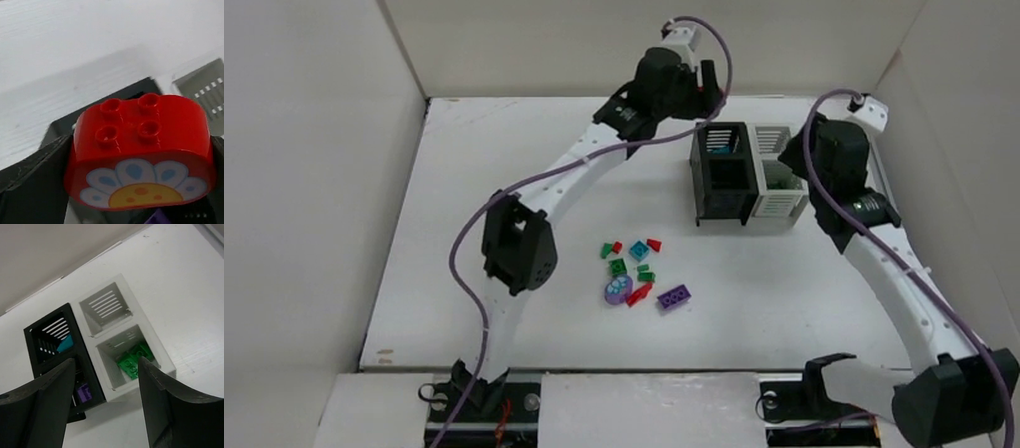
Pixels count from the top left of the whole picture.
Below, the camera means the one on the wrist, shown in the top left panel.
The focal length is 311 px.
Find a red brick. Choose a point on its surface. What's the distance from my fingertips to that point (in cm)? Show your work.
Where the fingertips would meet: pixel (139, 142), depth ≈ 14.9 cm
Red brick: pixel (138, 144), depth ≈ 11.4 cm
Forward = object depth − fingertip depth = 11.4 − 14.9 = -3.5 cm
Right of the fingertips ≈ 0.1 cm
Down from the fingertips ≈ -0.3 cm
Total distance = √(forward² + right² + down²) = √((-3.5)² + 0.1² + (-0.3)²) = 3.5 cm
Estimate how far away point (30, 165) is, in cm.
10.4
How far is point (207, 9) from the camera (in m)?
0.554
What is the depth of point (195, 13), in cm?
54.0
